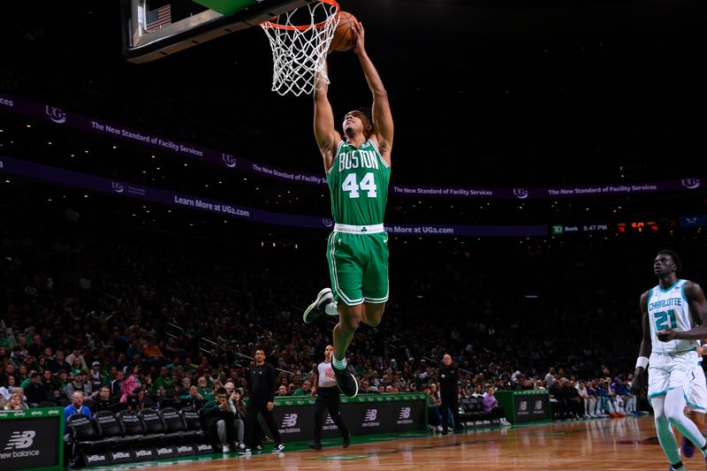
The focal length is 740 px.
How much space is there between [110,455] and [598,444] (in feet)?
24.4

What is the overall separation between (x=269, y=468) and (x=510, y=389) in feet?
50.8

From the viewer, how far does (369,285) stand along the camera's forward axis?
5453 mm

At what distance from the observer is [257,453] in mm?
12133

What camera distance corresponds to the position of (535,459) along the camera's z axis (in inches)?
358

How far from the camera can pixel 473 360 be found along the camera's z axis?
90.3 feet

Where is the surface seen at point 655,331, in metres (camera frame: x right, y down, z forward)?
(2.71, 0.86, 6.68)

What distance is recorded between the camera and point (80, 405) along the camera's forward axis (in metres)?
11.3

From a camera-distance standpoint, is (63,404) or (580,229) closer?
(63,404)

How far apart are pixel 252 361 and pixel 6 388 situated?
793cm

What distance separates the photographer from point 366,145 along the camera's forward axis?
221 inches

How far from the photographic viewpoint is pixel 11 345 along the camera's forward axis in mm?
15281

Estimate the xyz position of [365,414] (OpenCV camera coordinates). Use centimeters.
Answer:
(25, 380, 1585)

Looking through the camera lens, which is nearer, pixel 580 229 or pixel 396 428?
pixel 396 428

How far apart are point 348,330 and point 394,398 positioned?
11.7 meters

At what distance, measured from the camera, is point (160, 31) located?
6676 mm

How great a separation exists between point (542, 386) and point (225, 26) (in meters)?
19.4

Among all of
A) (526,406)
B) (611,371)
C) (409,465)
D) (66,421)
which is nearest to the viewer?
(409,465)

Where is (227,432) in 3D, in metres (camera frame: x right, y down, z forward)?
(-2.16, 3.38, 12.75)

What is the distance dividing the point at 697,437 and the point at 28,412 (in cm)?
827

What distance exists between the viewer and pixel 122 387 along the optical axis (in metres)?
13.8

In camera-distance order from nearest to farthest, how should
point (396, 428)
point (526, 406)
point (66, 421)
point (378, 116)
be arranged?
point (378, 116)
point (66, 421)
point (396, 428)
point (526, 406)

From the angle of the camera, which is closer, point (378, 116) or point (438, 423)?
point (378, 116)
